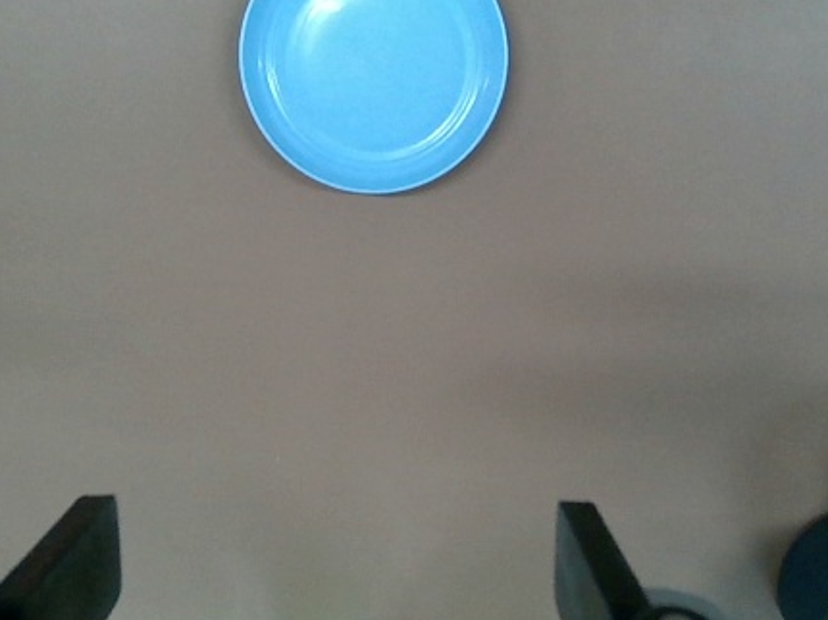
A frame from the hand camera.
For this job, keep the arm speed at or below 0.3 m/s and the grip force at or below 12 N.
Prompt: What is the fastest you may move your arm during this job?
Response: I may move my arm at up to 0.3 m/s.

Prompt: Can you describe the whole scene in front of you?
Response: I'm looking at a plain, greyish-brown surface that is mostly empty, with a shiny blue plate partly cut off at the top. My two dark gripper fingers show along the bottom. There is also a dark, rounded object at the lower right edge and a greyish curved shape near my right finger.

Prompt: Question for the scene: gripper goes 0.71 metres ahead in its facing direction — is the blue plate at 374,54 still beyond it?
Response: no

Prompt: My hand camera: how far up or down to the blue plate at 374,54 from my aim? Answer in a sentence.
Response: In the eye-in-hand camera, the up/down gap between the gripper's aim and the blue plate at 374,54 is 0.158 metres up.

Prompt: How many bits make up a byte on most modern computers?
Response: Eight bits.

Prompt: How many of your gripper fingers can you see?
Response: I can see two of my gripper fingers.

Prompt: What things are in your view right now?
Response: I can see a blue plate, a greyish-brown surface, my two dark gripper fingers, a dark rounded object at the right edge and a greyish curved shape near the bottom.

